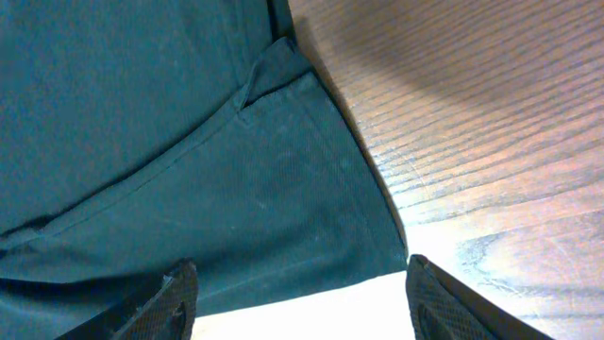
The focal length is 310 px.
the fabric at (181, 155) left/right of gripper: left
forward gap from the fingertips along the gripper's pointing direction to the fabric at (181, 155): 127 mm
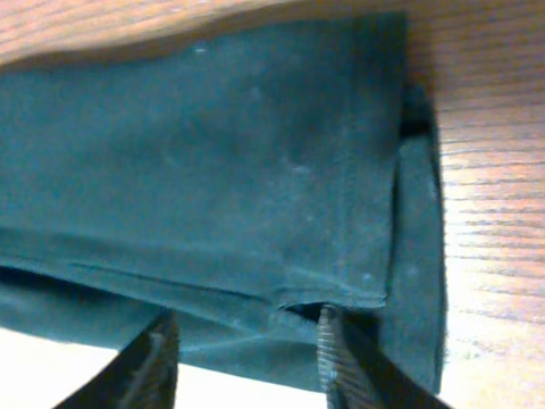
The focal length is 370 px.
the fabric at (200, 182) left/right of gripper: left
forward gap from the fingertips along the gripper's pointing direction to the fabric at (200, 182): 86 mm
